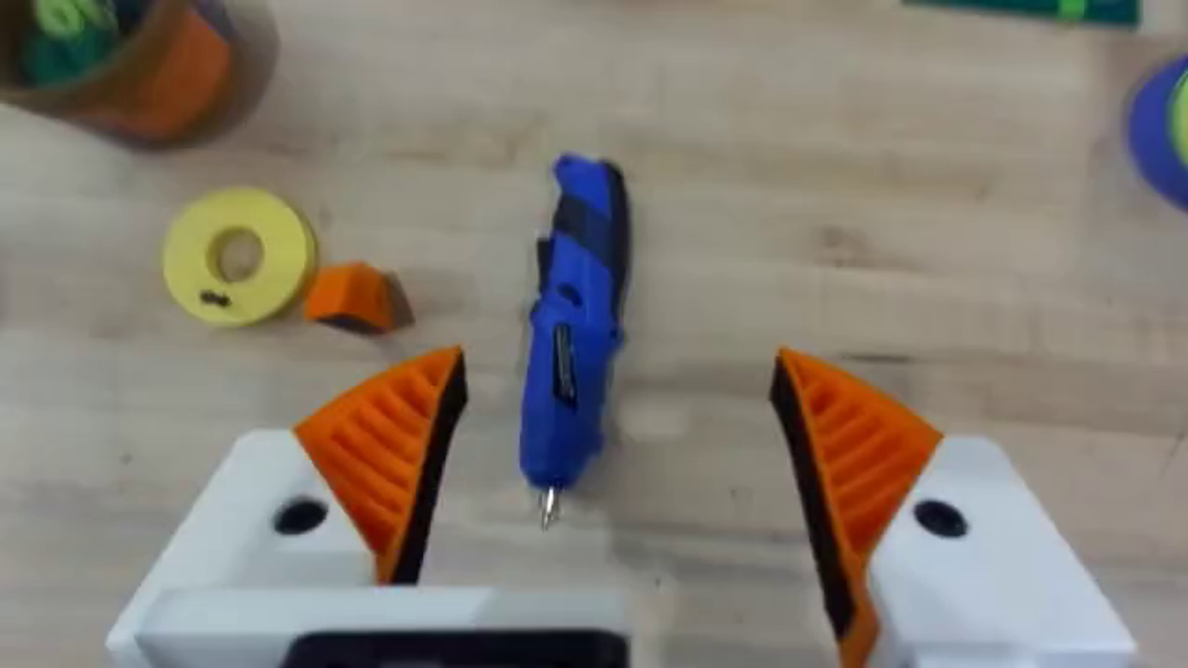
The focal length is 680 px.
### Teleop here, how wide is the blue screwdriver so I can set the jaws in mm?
The width across the blue screwdriver works out to 49 mm.

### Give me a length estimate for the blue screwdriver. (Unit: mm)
From one end to the other, the blue screwdriver is roughly 197 mm.

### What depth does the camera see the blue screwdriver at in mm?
The photo places the blue screwdriver at a depth of 401 mm.

